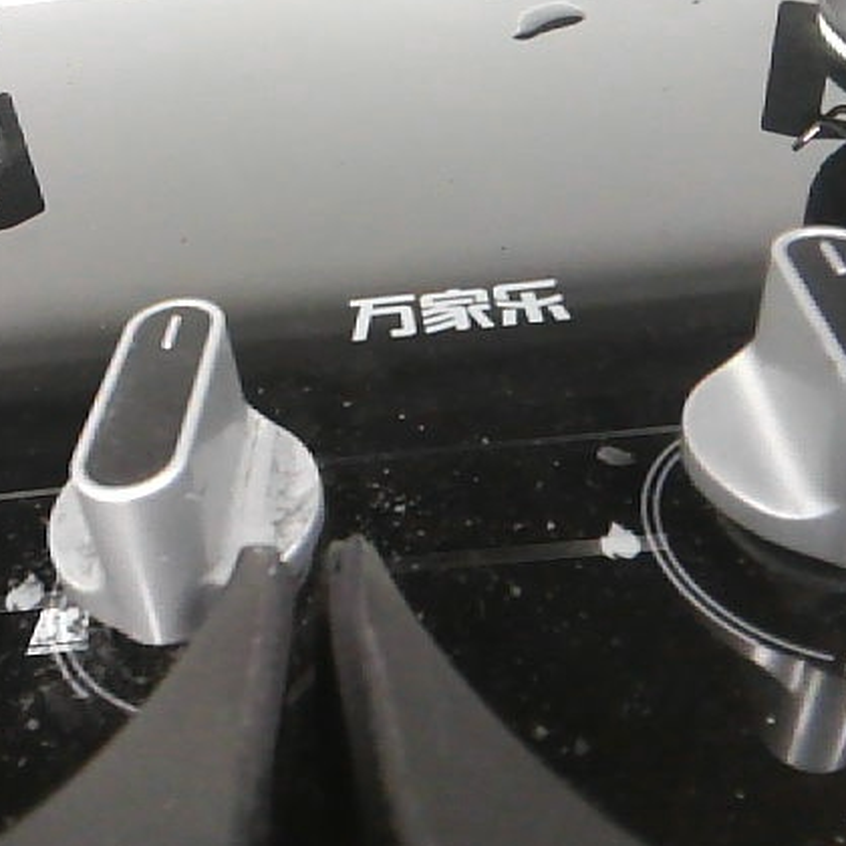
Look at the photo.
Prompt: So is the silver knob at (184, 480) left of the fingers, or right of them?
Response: Left

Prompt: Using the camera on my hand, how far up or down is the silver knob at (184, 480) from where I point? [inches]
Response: Up 0.4 in

